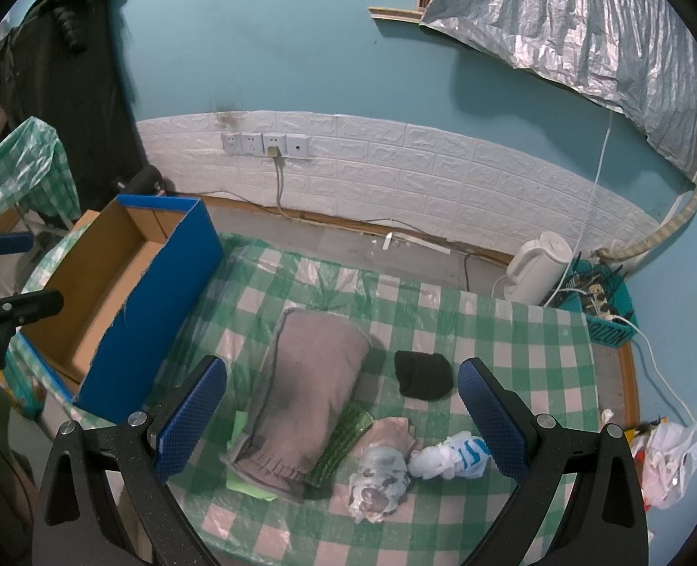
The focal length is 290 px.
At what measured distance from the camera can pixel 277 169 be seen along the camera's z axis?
35.61 inches

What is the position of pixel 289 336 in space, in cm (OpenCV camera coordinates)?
(-6.4, 5.8, 30.3)

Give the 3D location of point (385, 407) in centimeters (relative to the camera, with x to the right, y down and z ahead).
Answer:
(4.4, 14.6, 31.1)

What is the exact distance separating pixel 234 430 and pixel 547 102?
2.996 ft

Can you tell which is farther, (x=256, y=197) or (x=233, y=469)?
(x=256, y=197)

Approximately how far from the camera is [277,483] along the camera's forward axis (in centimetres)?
18.9

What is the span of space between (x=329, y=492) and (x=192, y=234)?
35.3cm

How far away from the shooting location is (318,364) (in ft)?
0.899

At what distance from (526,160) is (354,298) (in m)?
0.660

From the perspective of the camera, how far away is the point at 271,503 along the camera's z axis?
0.223 meters

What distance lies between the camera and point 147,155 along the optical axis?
0.962m

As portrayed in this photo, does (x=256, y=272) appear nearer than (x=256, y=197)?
Yes

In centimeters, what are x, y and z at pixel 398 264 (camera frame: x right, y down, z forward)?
(16.4, -6.0, 92.5)

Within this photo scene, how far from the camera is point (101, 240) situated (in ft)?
1.164

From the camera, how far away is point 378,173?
2.700ft

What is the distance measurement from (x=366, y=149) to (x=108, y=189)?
1.060 metres

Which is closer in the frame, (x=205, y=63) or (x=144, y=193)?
(x=205, y=63)

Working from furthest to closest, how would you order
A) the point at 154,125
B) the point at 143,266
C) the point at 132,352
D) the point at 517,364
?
the point at 154,125, the point at 143,266, the point at 517,364, the point at 132,352

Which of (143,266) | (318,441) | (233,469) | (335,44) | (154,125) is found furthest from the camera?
(154,125)

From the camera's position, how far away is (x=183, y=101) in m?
0.737

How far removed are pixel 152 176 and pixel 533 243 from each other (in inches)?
55.06

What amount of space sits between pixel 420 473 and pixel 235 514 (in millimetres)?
198

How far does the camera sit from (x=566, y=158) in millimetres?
572
